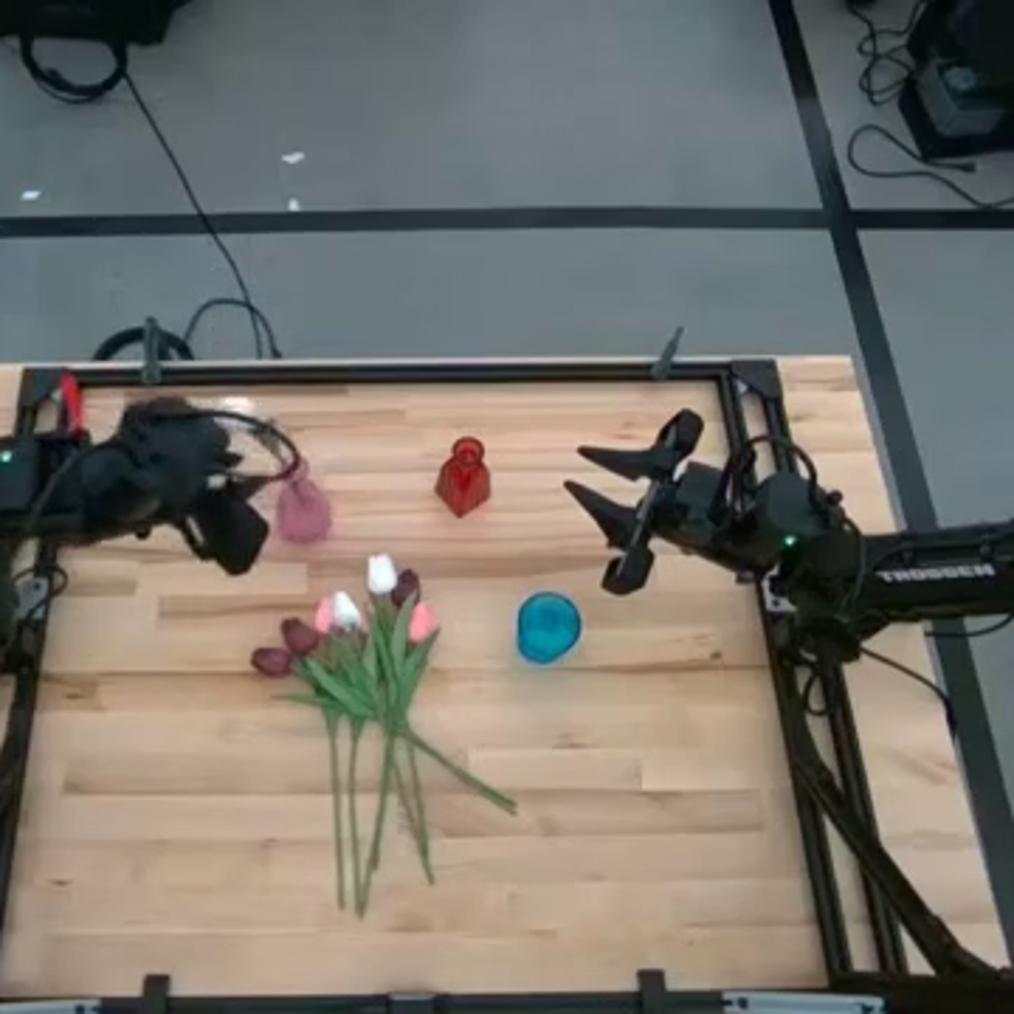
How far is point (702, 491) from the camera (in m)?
0.794
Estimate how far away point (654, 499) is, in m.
0.869
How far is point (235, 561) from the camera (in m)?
0.778
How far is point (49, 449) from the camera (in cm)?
70.7
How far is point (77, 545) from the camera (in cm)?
72.0
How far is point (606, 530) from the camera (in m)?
0.883
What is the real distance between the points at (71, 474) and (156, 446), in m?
0.070
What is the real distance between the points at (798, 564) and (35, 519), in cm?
65.7
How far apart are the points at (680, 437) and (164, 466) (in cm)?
48.5
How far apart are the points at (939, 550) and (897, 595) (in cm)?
10.2
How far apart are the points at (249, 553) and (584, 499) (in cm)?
32.4
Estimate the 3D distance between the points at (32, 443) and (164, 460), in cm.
11.2
